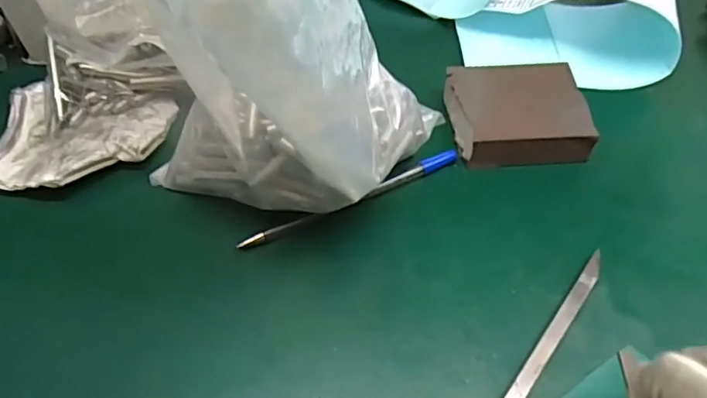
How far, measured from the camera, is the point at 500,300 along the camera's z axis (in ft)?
0.94

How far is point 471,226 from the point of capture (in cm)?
31.7

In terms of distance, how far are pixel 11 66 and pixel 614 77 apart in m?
0.45

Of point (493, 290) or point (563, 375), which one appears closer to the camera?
point (563, 375)

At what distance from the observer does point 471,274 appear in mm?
298

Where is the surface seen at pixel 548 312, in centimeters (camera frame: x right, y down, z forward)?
(9.9, 5.7, 27.9)

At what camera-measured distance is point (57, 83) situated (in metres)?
0.37

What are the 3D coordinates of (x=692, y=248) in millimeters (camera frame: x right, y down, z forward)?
(188, 27, 305)

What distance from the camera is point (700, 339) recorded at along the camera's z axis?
0.27m

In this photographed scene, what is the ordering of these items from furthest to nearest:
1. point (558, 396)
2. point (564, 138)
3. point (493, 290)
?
1. point (564, 138)
2. point (493, 290)
3. point (558, 396)

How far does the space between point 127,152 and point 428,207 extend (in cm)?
19.0

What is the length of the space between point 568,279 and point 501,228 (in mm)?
46

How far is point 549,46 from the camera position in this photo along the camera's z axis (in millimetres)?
413

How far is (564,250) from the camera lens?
30.1 centimetres

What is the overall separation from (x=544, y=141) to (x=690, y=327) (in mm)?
125

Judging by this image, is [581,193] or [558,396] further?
[581,193]

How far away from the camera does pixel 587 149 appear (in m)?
0.33

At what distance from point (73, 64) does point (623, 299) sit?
0.36m

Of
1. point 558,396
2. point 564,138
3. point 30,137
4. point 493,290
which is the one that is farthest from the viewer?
point 30,137

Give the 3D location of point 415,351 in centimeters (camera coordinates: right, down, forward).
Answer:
(3.1, 7.5, 27.3)

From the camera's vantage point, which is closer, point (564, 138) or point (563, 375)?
point (563, 375)

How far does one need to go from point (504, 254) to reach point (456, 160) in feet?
0.24

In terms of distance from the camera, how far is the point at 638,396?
0.20m
